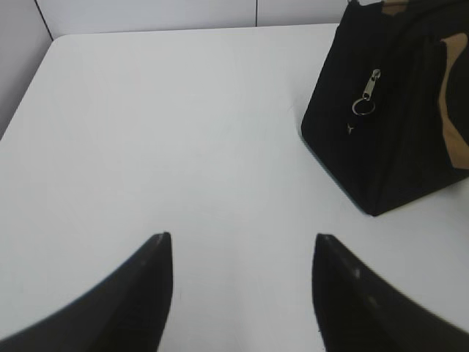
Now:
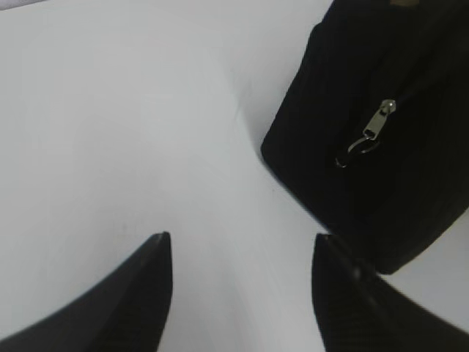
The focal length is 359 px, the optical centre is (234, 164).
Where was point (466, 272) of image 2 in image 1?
[434, 227]
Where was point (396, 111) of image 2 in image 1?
[380, 77]
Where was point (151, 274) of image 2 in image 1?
on the gripper
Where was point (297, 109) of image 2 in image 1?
[327, 84]
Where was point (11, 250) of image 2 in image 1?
[129, 145]
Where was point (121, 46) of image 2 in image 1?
[226, 58]
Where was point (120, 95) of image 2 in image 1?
[217, 83]
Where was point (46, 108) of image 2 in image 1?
[171, 81]
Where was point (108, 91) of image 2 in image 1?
[210, 79]
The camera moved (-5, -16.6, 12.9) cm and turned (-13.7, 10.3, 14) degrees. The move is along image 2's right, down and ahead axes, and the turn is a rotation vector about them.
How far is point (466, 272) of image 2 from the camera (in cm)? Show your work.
Same point in image 1: (434, 227)
Lens distortion: small
Without the rotation = (434, 227) rotated by (13.7, -10.3, -14) degrees = (355, 101)
Parallax in y = 101 − 272 = -171 px
Pixels from centre = 101 − 164 = -63 px
Depth = (focal length × move down − pixels from centre × move ahead) ÷ parallax = (359 × (-16.6) − (-63) × 12.9) ÷ (-171) = (-5959.4 − (-812.7)) ÷ (-171) = -5146.7 ÷ (-171) = 30.1 cm
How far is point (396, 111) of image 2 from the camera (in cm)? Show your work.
Same point in image 1: (380, 77)
Lens distortion: small
Without the rotation = (380, 77) rotated by (13.7, -10.3, -14) degrees = (283, -41)
Parallax in y = -41 − 111 = -152 px
Pixels from centre = -41 − 164 = -205 px
Depth = (focal length × move down − pixels from centre × move ahead) ÷ parallax = (359 × (-16.6) − (-205) × 12.9) ÷ (-152) = (-5959.4 − (-2644.5)) ÷ (-152) = -3314.9 ÷ (-152) = 21.8 cm
